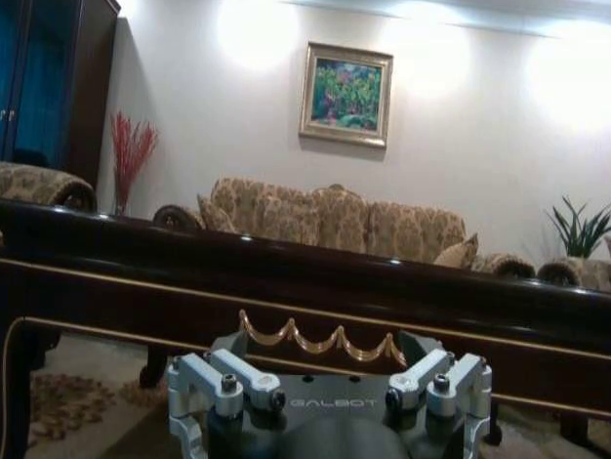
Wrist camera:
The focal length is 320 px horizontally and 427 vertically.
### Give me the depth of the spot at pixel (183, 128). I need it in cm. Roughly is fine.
292

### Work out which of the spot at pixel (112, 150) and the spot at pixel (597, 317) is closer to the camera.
spot at pixel (597, 317)

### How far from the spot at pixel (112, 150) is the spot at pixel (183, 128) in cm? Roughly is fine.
68

